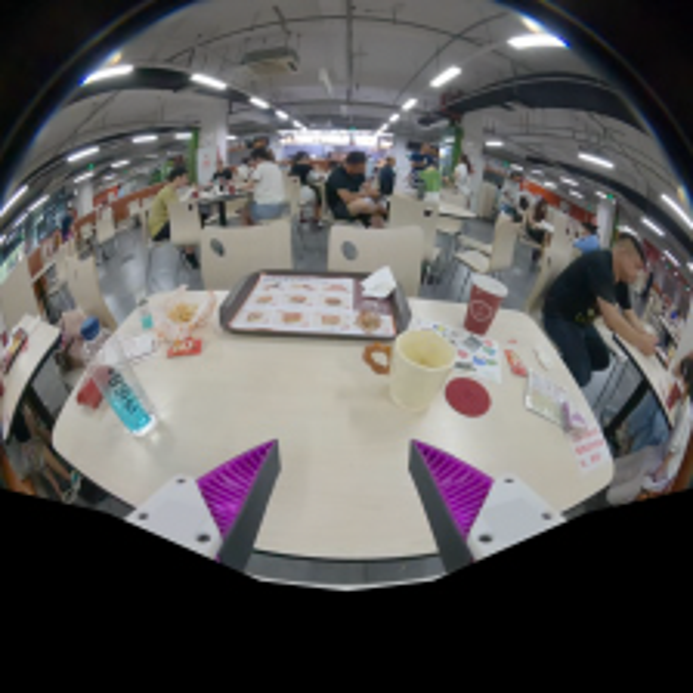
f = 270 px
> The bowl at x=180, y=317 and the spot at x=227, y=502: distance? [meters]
About 0.553 m apart.
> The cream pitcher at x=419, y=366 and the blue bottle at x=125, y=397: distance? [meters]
About 0.417 m apart.
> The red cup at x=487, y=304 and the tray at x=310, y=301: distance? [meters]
About 0.410 m apart.
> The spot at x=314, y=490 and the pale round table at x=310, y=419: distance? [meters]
About 0.115 m apart.
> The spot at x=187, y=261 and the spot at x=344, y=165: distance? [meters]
About 1.967 m apart.
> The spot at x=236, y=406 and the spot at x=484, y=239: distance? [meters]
About 5.087 m apart.
